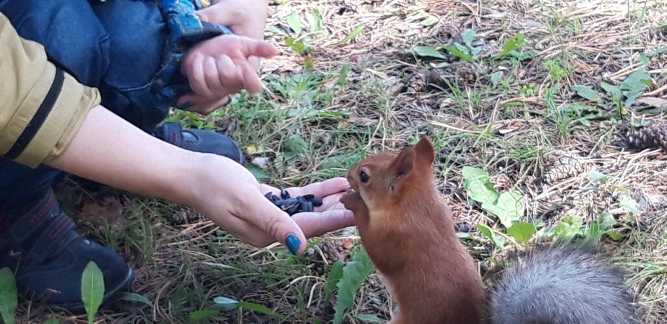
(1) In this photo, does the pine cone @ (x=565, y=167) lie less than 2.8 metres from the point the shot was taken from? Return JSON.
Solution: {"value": true}
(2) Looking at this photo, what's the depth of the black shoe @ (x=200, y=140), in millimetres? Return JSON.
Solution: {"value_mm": 1305}
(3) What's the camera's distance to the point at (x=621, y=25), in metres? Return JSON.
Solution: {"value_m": 1.598}
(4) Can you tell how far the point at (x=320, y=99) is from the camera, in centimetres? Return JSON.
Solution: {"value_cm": 144.7}
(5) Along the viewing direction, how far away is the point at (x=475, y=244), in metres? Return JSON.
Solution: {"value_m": 1.206}
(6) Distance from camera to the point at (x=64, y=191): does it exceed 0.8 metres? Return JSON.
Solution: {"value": true}
